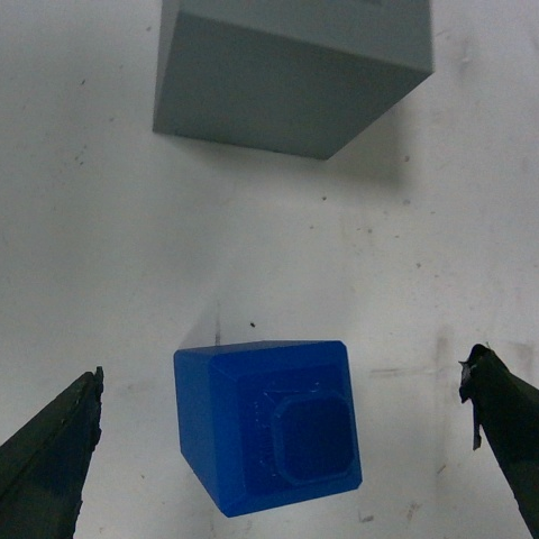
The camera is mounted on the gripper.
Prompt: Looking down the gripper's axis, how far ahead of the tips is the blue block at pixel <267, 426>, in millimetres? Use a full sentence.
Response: The fingertips would come level with the blue block at pixel <267, 426> after a forward move of 8 millimeters.

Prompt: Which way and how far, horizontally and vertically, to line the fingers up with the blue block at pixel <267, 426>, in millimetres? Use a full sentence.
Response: To center the blue block at pixel <267, 426> on the tool axis, the gripper moves 2 millimeters to the right and 26 millimeters down.

